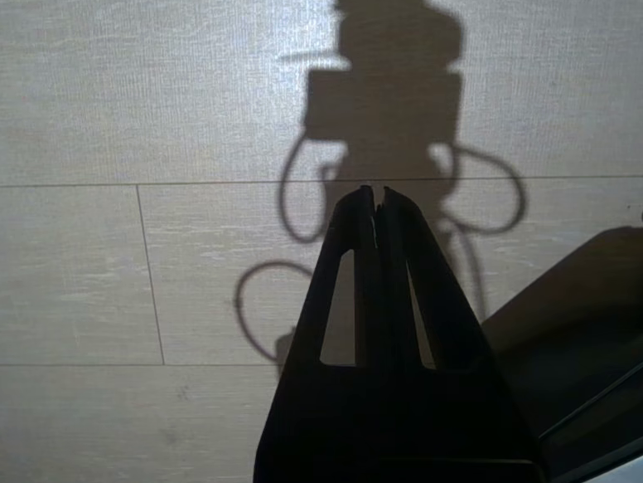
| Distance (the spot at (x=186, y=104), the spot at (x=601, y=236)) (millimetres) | 398 |
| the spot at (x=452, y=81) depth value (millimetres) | 452 |
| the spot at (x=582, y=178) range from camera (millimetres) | 479 |
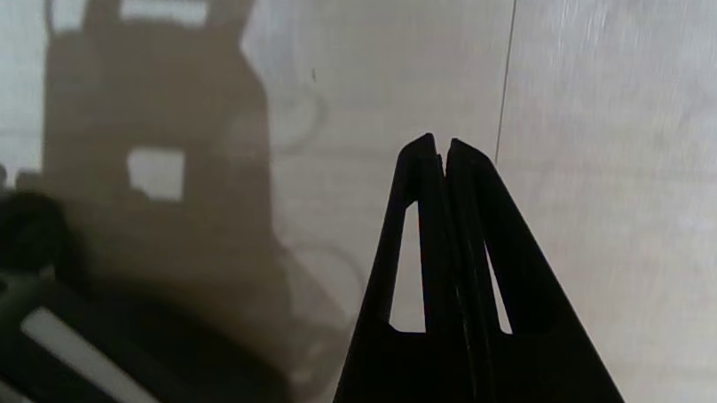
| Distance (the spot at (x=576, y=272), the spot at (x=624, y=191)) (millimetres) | 83 |
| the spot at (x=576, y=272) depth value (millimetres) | 501 |
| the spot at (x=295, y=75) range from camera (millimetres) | 471 |
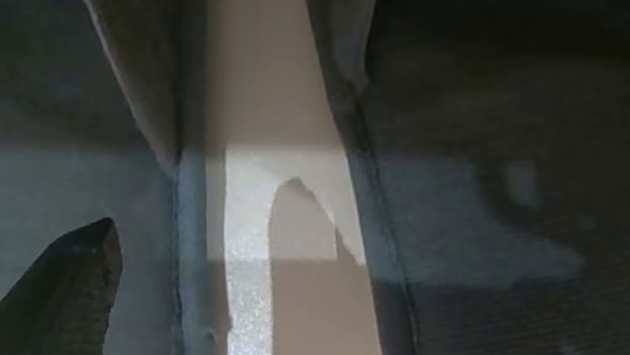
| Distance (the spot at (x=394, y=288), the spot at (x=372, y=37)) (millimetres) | 61 |
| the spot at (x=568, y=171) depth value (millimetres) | 185 |
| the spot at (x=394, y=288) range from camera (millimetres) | 181 |
